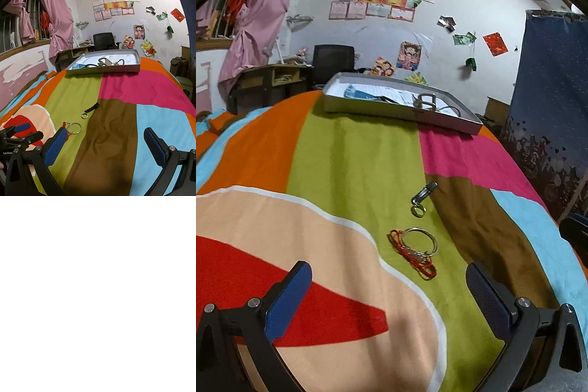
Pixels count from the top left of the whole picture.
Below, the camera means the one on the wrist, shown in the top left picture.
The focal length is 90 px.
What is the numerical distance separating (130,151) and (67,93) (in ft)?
0.982

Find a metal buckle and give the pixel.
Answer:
(103,61)

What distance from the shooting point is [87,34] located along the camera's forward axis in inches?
77.37

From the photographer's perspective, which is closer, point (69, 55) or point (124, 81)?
point (124, 81)

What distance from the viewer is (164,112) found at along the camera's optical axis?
21.5 centimetres

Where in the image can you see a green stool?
[184,84]

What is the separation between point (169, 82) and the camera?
0.933 feet

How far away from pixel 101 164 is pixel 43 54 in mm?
1511

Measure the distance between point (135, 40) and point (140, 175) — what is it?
230.3 centimetres

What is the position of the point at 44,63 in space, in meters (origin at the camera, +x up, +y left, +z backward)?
(0.531, 0.815, -1.179)

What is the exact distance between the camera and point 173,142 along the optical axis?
13.7 cm

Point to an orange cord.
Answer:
(64, 125)

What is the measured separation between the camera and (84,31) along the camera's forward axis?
1948mm

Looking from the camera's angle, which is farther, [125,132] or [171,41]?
[171,41]

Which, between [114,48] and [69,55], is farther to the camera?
[114,48]

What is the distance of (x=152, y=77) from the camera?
1.029 ft

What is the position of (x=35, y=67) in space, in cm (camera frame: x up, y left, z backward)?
(43.5, 87.5, -102.3)

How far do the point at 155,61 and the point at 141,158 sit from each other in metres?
0.506

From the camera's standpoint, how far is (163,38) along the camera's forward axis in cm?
138.0

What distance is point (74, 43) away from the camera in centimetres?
171.6

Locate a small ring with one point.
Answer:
(90, 109)

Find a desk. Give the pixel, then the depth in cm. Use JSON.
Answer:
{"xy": [74, 52], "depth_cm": 129.9}

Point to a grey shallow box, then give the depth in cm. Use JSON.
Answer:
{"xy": [119, 69], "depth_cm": 35.2}
